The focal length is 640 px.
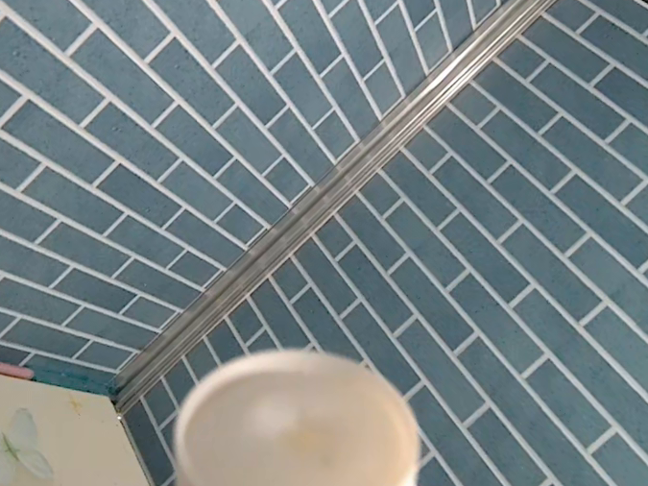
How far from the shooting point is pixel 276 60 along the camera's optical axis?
0.667 meters

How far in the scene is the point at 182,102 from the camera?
62.7 cm

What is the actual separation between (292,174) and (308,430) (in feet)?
2.513

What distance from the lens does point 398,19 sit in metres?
0.743

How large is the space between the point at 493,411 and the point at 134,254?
43.8 centimetres

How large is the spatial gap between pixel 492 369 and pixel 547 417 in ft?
0.236

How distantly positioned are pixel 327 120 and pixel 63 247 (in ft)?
1.105

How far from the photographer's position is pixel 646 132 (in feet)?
2.510

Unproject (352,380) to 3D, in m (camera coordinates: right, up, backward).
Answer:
(0.003, -0.013, -0.067)

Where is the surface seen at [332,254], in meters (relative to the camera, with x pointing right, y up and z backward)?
(0.007, -0.014, -0.861)

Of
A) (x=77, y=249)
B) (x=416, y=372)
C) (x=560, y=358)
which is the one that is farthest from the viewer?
(x=416, y=372)

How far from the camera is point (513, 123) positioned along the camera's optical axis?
823mm

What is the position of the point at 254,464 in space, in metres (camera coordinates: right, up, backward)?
(-0.006, -0.018, -0.059)

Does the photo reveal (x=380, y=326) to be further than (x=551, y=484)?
Yes

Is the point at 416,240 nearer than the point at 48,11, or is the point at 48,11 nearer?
the point at 48,11

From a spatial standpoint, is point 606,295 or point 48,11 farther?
point 606,295

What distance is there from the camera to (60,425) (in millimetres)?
711

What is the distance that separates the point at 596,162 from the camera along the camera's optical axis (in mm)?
775

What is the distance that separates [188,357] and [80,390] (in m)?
0.151

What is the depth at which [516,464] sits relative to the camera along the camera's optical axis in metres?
0.718

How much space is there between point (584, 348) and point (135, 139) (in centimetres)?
51.7

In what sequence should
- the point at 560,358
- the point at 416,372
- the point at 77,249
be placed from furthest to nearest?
1. the point at 416,372
2. the point at 560,358
3. the point at 77,249

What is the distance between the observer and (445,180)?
83.4 centimetres
